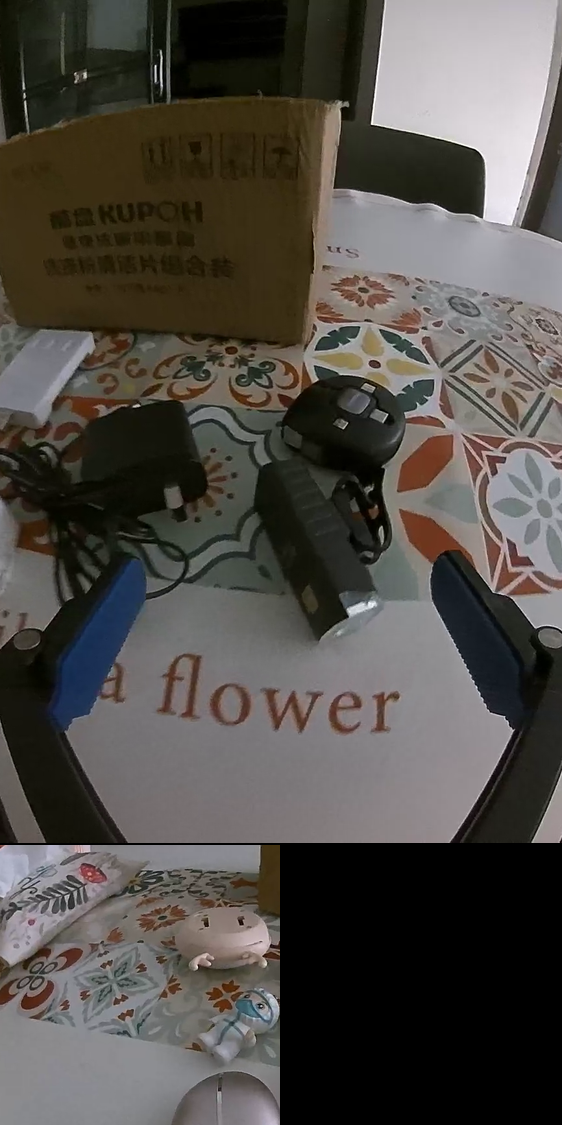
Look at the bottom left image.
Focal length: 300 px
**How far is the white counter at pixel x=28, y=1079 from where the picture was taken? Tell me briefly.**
Somewhere near 197 mm.

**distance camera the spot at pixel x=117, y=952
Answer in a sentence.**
It's about 275 mm away.

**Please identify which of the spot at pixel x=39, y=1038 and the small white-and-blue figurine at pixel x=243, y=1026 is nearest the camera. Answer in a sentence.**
The nearer one is the small white-and-blue figurine at pixel x=243, y=1026.

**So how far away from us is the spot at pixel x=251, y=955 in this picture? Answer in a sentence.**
The camera is 188 mm from the spot at pixel x=251, y=955.

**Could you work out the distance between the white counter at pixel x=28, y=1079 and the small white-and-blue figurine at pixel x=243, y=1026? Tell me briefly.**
About 148 mm, straight-line.

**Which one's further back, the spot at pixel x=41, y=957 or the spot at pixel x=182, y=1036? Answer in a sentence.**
That would be the spot at pixel x=41, y=957.

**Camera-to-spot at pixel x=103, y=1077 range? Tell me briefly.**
180 mm.

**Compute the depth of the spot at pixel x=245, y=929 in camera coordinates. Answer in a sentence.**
The camera is 200 mm from the spot at pixel x=245, y=929.

